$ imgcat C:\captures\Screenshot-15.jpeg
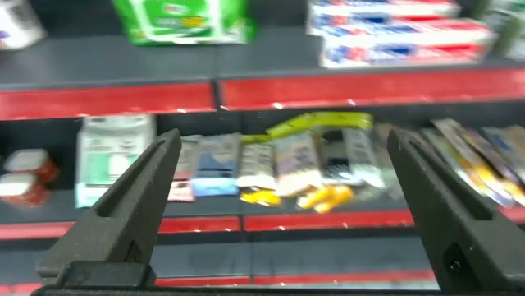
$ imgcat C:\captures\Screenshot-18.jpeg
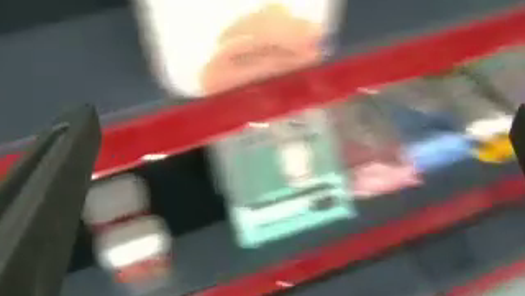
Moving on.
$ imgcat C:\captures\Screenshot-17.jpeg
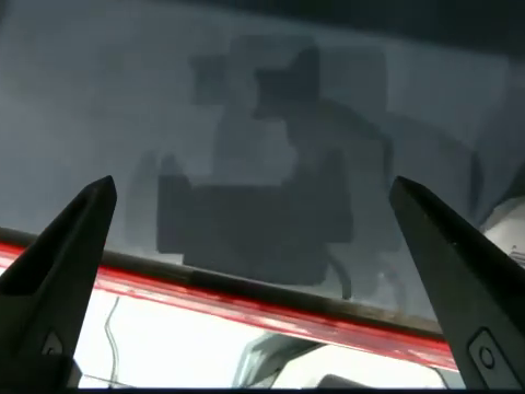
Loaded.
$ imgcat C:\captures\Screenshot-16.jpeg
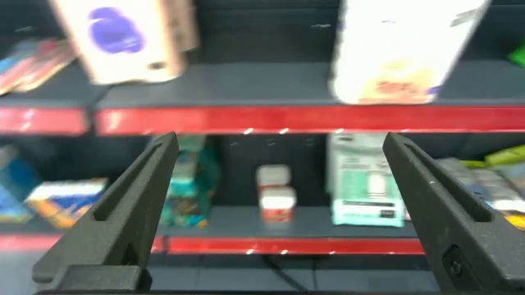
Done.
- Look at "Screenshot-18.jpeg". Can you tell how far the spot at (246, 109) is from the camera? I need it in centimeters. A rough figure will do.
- Close to 47 centimetres.
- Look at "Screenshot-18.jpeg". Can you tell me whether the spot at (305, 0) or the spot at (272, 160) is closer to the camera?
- The spot at (305, 0), by the look of it.
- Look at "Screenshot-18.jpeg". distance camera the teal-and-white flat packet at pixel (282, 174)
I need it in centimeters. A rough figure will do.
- 78 centimetres.
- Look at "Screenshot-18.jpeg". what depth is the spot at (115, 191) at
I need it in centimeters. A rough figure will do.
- That's 75 centimetres.
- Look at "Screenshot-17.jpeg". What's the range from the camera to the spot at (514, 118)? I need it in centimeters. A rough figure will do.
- It's roughly 19 centimetres from the lens.
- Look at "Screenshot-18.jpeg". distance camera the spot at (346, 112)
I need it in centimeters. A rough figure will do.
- 89 centimetres from the camera.
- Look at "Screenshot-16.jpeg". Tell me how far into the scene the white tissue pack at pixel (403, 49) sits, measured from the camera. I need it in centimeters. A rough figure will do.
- Close to 34 centimetres.
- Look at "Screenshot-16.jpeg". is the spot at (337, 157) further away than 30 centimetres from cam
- Yep.
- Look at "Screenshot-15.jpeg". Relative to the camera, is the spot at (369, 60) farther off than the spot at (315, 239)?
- Nope.
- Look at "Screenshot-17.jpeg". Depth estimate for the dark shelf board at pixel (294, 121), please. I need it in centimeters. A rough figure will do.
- Depth: 18 centimetres.
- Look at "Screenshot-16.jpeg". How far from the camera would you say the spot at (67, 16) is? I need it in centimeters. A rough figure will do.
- I'd estimate 39 centimetres.
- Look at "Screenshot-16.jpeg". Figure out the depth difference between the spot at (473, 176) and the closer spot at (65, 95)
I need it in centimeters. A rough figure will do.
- 35 centimetres.
